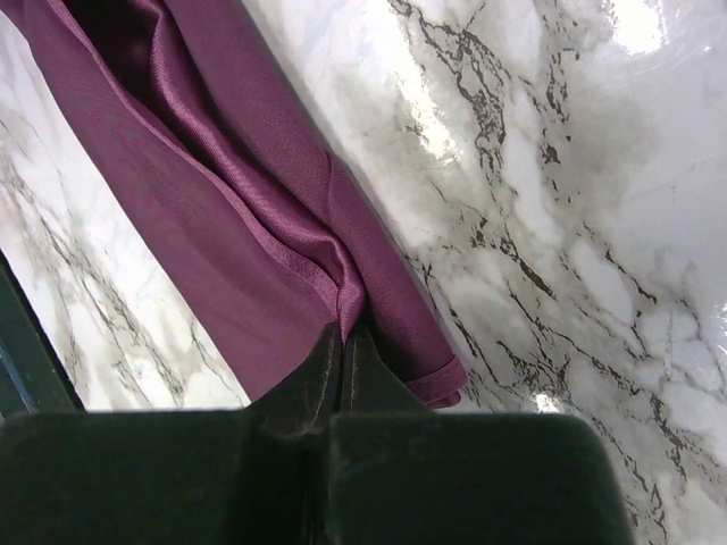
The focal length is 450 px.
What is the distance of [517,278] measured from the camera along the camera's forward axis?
0.124 m

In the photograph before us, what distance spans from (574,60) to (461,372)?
3.55 inches

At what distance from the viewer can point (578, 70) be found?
10.2 centimetres

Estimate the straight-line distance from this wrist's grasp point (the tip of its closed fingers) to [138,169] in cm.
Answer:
10.7

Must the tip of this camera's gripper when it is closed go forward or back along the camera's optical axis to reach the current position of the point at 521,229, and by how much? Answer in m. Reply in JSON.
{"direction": "back", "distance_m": 0.030}

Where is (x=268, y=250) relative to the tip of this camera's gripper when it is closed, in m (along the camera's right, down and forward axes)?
(-0.027, -0.028, 0.000)

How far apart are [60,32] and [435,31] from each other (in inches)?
5.73

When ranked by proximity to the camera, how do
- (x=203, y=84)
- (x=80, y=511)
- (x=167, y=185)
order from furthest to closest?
(x=167, y=185), (x=203, y=84), (x=80, y=511)

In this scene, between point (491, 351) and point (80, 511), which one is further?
point (491, 351)

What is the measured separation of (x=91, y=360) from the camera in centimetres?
26.6

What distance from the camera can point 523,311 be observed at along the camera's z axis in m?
0.126

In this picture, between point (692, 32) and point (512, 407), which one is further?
point (512, 407)

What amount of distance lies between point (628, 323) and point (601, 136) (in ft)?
0.155

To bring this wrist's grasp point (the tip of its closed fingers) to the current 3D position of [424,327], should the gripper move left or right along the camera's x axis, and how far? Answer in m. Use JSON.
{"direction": "right", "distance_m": 0.024}

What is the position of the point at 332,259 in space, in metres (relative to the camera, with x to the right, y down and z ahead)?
(-0.011, -0.005, 0.141)

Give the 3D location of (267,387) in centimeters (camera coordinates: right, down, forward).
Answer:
(-4.2, 4.8, 18.8)

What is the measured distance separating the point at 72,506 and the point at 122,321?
233 millimetres

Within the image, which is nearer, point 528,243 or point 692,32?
point 692,32

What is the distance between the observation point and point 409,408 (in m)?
0.080

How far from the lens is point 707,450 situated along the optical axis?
11.3 cm

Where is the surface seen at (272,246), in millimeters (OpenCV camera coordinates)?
(-31, -9, 148)

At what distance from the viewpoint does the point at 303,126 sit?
13.9 cm

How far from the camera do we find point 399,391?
0.090 meters

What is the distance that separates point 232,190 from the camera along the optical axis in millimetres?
148

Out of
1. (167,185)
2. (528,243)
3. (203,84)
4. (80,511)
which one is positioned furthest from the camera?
(167,185)

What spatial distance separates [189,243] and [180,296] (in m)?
0.039

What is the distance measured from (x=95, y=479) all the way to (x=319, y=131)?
0.125 meters
